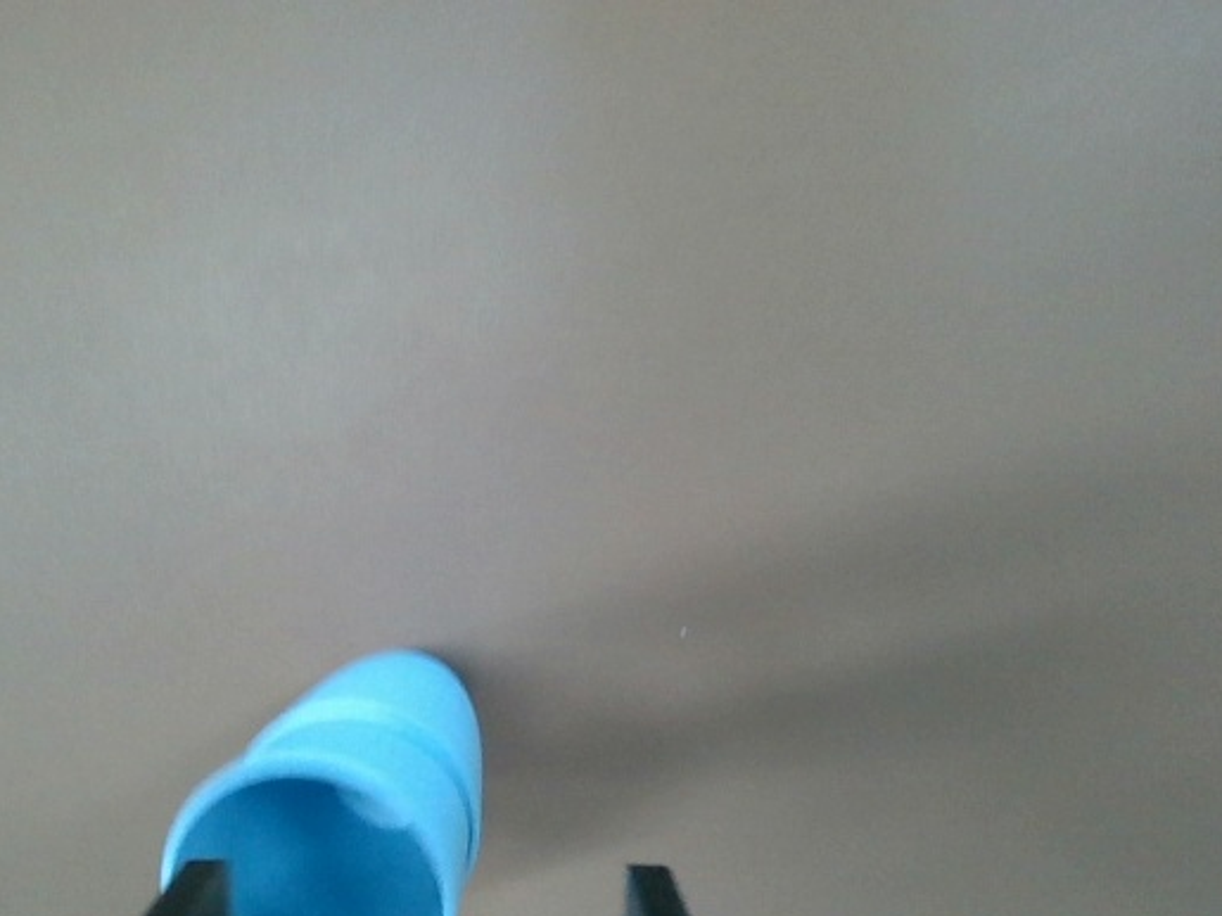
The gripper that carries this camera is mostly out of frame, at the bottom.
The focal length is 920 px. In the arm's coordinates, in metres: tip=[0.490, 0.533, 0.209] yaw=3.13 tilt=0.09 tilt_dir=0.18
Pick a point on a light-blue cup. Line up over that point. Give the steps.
Light-blue cup: at (364, 777)
Spot straight below the gripper: (509, 649)
Error right in the image ~ -0.025 m
Error up in the image ~ 0.003 m
Image right, in the arm's axes = (cos(yaw), sin(yaw)) = (cos(3.13), sin(3.13)) = (-1.000, 0.012)
Image up, in the arm's axes = (-sin(yaw), cos(yaw)) = (-0.012, -1.000)
Move = error right * image right + error up * image up = -0.025 * (-1.000, 0.012) + 0.003 * (-0.012, -1.000) = (0.025, -0.003) m
New position = tip + move = (0.490, 0.533) + (0.025, -0.003) = (0.515, 0.530) m
Distance to move = sqrt(0.025**2 + (-0.003)**2) = 0.025 m
Lined up already (within 0.02 m)? 0.025 >= 0.02, so no
